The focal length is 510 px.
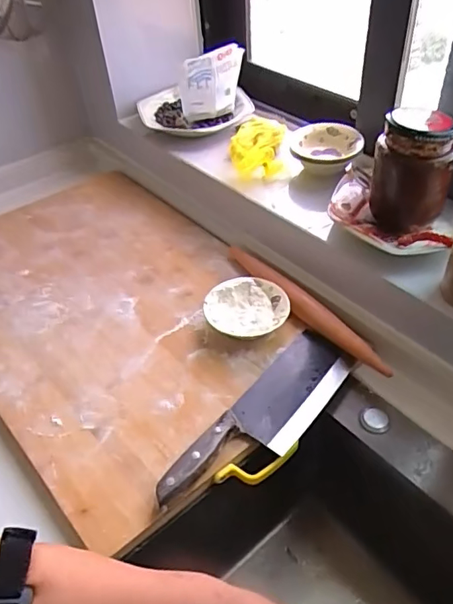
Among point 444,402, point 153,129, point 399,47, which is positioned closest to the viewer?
point 444,402

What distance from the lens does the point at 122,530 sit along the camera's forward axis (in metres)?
0.49

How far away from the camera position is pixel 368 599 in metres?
0.65

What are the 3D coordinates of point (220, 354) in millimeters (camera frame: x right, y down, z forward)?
(-7, 69, 653)

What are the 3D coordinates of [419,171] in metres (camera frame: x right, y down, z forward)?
(0.226, -0.152, 0.584)

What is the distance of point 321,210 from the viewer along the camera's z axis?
2.557 ft

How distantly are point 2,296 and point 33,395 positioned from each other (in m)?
0.21

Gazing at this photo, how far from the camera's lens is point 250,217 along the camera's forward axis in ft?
2.57

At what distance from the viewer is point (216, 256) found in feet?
2.65

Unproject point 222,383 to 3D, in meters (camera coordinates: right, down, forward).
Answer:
(-0.004, 0.100, 0.620)

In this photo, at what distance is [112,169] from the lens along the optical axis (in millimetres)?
1034

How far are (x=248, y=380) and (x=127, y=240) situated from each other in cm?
36.1

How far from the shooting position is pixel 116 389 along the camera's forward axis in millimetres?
624

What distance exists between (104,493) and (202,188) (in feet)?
1.70

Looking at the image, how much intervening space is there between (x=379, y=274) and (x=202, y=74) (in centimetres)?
45.5

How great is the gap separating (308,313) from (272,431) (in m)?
0.19

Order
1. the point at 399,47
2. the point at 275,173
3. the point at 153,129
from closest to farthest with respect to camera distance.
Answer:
the point at 399,47 → the point at 275,173 → the point at 153,129

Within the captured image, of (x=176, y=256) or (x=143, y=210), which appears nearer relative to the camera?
(x=176, y=256)

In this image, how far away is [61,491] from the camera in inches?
20.92

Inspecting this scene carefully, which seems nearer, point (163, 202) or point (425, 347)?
point (425, 347)

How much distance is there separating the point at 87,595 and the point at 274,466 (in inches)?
10.33

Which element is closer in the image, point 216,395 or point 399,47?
point 216,395

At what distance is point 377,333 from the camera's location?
66.4 cm
